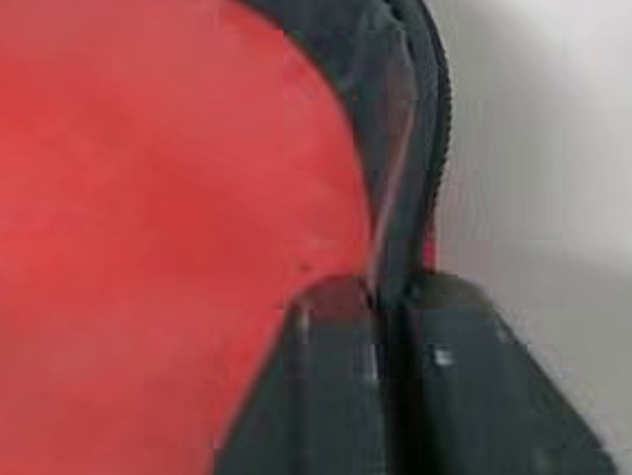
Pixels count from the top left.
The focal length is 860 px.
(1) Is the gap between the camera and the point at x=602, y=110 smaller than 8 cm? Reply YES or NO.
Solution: NO.
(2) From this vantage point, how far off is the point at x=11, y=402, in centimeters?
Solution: 12.1 cm.
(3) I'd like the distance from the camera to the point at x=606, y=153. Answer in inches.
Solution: 5.1 in.
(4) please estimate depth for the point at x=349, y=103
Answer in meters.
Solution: 0.121 m.
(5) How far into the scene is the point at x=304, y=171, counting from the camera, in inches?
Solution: 4.7 in.
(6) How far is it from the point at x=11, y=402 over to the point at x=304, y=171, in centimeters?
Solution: 5.3 cm.
